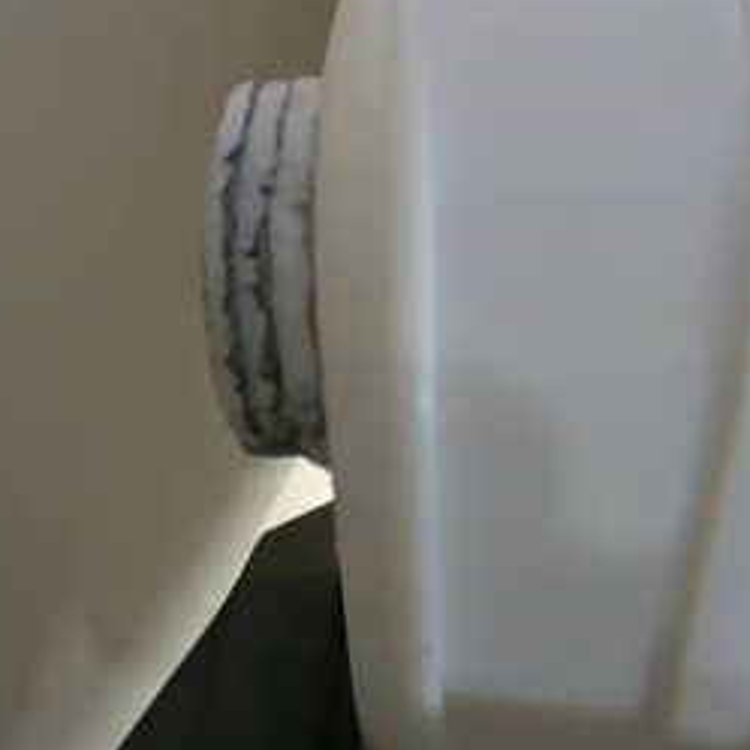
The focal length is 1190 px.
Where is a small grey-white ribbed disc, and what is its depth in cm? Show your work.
Pixel: (272, 266)
Opposite edges: (260, 83), (266, 457)
Apparent size = √((266 - 260)² + (457 - 83)²) = 374 px
True size ≈ 2.0 cm
Depth = focal length × true size / apparent size = 1190 × 2.0 / 374 = 6.4 cm
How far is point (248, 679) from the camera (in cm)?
6.6
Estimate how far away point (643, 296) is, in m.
0.052
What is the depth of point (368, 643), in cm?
5.7
